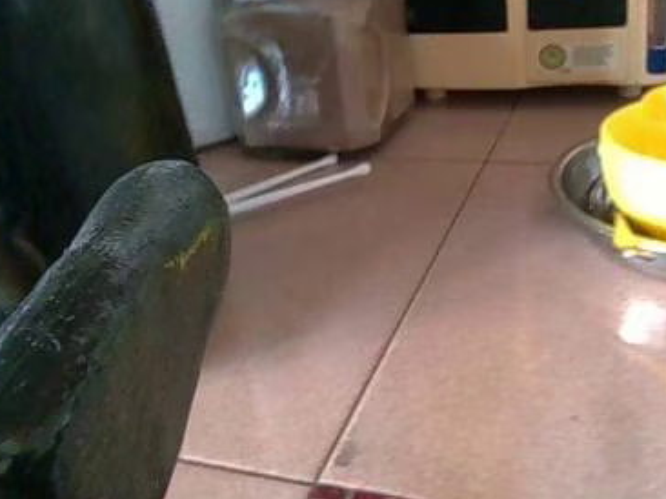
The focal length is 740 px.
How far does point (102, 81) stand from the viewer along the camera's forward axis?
0.955 ft

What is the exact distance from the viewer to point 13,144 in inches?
10.50

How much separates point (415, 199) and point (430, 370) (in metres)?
0.16

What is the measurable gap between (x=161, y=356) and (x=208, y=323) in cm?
1.8

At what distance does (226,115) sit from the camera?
1.821ft

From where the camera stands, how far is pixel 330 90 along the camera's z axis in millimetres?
485

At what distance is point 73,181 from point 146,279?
8.88 inches

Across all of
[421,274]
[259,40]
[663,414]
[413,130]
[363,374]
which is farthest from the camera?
[413,130]

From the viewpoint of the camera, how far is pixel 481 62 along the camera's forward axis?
54.3cm

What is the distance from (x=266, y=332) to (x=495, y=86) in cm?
29.7

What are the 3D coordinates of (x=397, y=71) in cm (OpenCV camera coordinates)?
(4.7, -12.9, 52.5)

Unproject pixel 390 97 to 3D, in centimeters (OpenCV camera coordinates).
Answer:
(4.1, -10.8, 51.6)

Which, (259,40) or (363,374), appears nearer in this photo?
(363,374)

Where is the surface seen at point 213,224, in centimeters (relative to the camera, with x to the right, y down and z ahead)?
(-1.5, -0.3, 9.7)

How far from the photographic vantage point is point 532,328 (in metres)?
0.32

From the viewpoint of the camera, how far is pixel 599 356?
298 millimetres

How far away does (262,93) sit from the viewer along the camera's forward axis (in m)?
0.51

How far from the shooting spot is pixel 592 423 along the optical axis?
0.27 metres

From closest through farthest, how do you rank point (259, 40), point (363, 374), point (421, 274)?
point (363, 374) < point (421, 274) < point (259, 40)

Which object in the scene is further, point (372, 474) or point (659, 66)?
point (659, 66)

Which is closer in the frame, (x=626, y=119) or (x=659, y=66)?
(x=626, y=119)

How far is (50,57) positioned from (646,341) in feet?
0.84

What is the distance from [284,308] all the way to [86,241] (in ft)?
0.94
